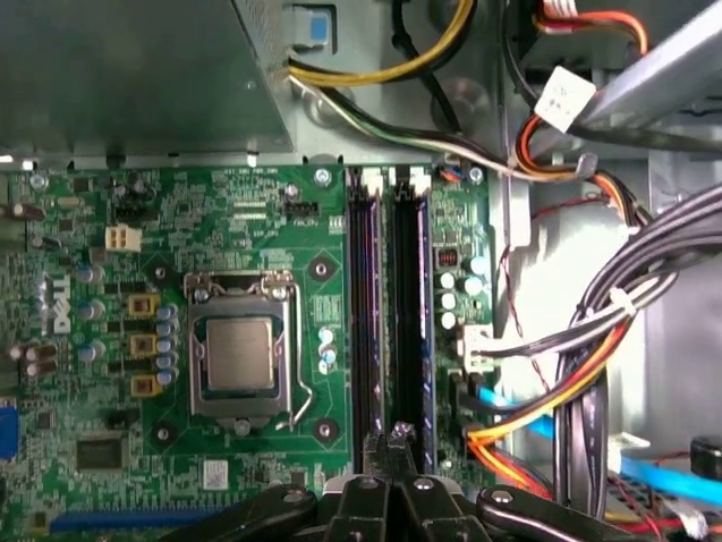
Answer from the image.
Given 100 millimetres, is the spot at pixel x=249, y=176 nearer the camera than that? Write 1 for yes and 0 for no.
0
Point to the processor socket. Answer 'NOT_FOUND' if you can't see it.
x=239, y=360
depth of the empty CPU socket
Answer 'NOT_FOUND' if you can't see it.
NOT_FOUND
